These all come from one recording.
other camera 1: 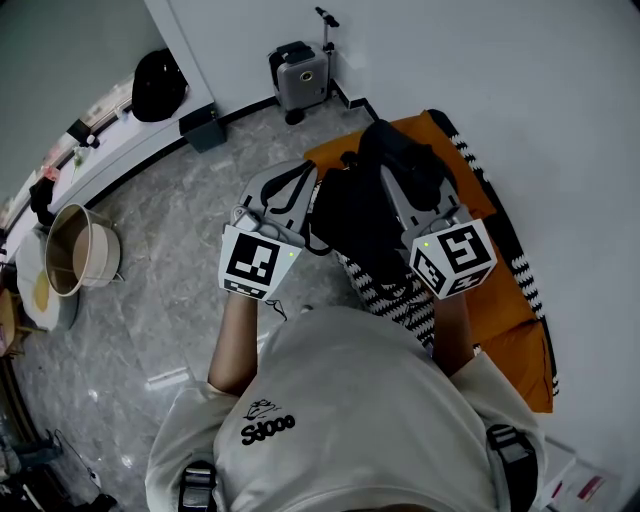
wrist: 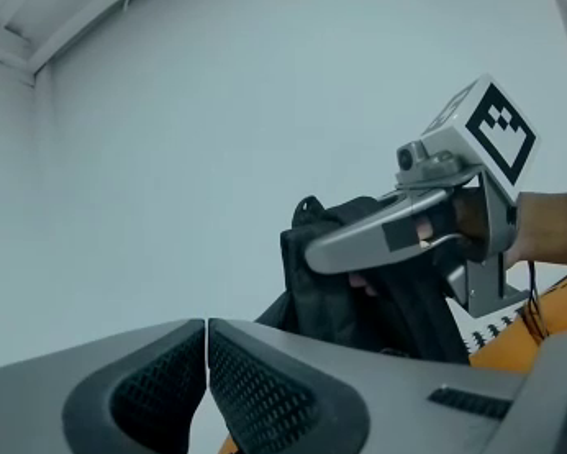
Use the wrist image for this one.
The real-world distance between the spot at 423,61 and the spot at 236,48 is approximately 90.3 cm.
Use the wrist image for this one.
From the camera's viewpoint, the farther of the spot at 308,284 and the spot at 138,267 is the spot at 138,267.
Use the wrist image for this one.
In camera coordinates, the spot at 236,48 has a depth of 105.7 cm.
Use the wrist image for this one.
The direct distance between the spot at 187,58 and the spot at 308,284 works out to 139.1 cm.
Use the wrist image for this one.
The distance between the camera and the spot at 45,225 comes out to 108.7 cm.
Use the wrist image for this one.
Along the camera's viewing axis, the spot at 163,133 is 108.4 cm out.
